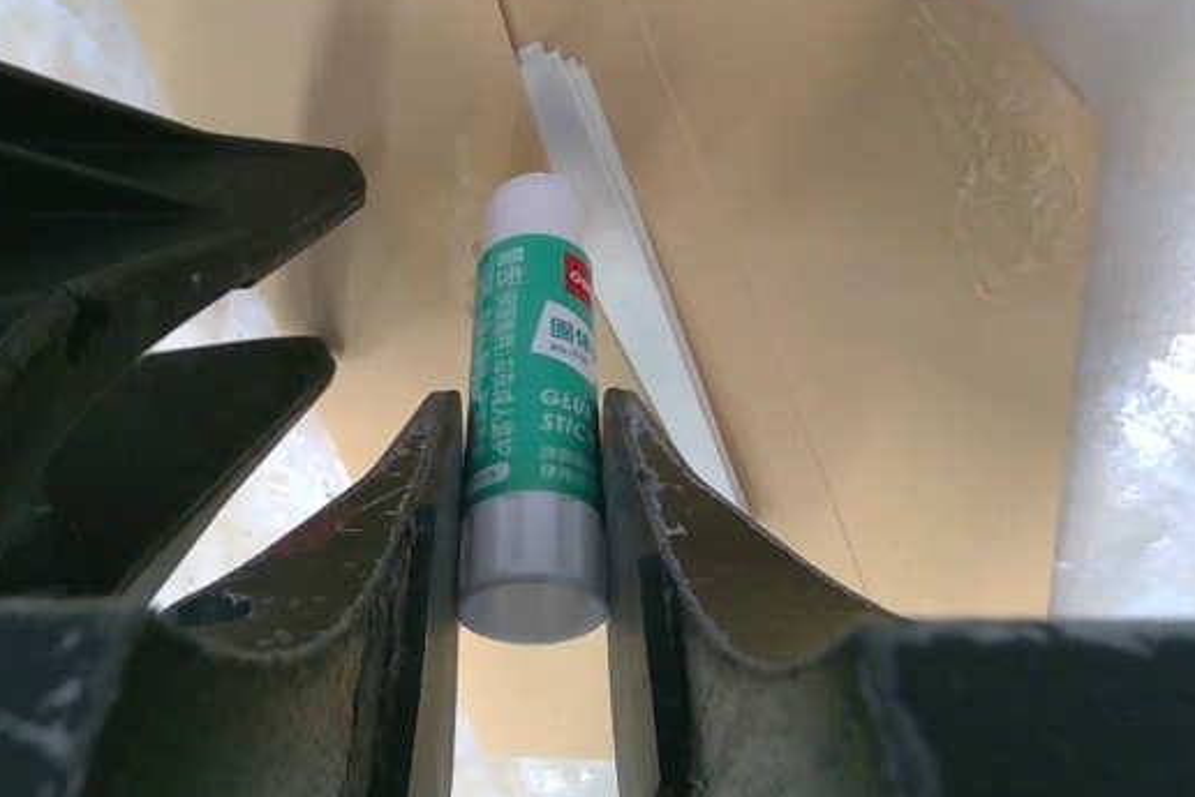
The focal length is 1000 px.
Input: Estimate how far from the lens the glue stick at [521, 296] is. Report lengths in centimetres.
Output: It's roughly 15.1 centimetres from the lens.
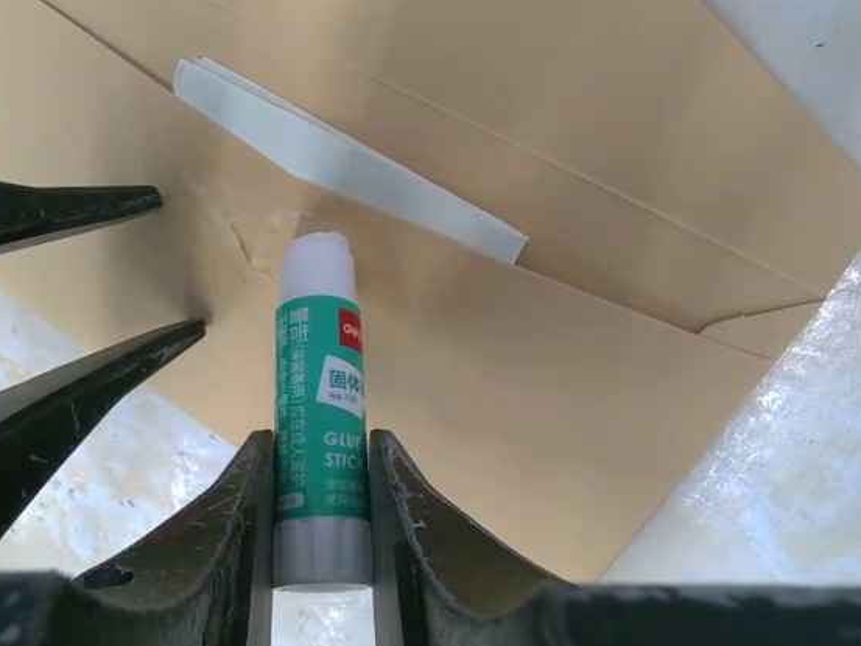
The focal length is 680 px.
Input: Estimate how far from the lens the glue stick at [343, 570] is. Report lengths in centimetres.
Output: It's roughly 7.5 centimetres from the lens.
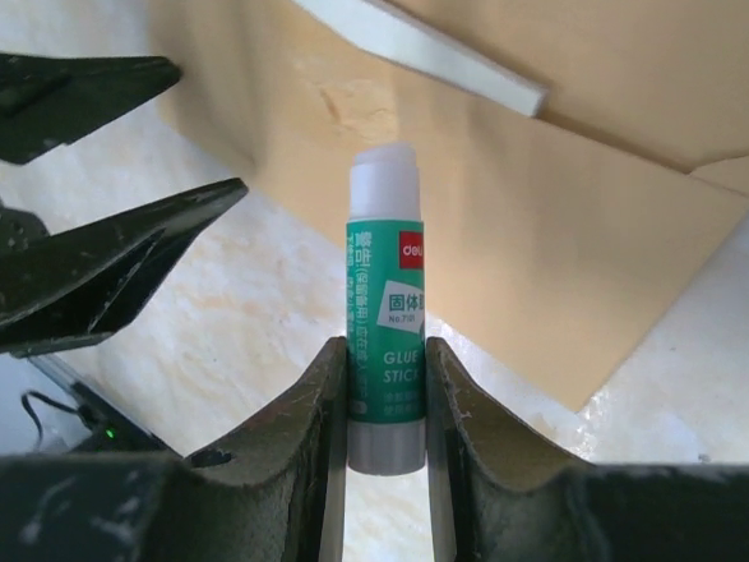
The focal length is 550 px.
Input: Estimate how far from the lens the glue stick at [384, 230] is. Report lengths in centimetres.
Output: It's roughly 13.4 centimetres from the lens.
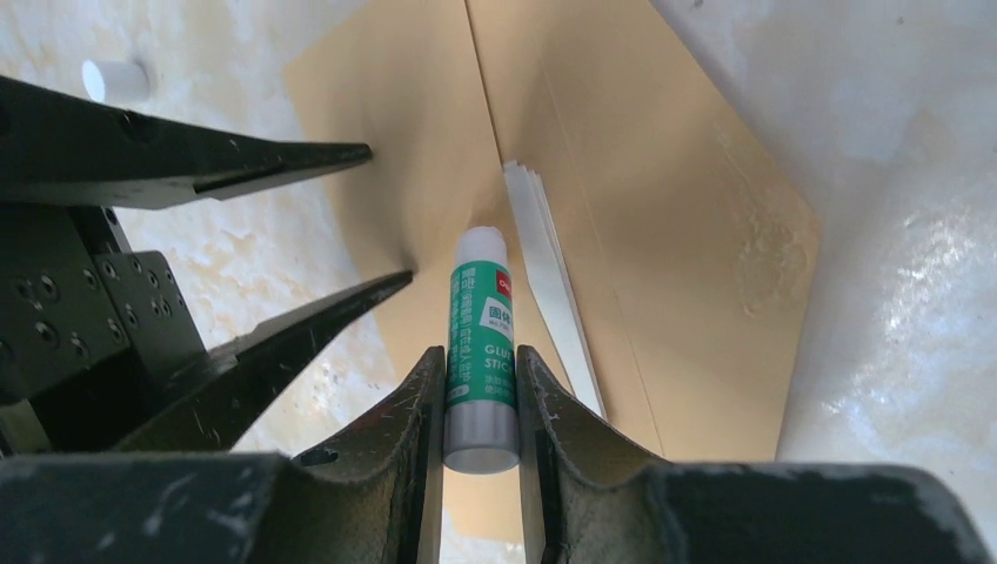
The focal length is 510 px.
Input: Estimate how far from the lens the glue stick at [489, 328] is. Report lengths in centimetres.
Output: It's roughly 14.3 centimetres from the lens.
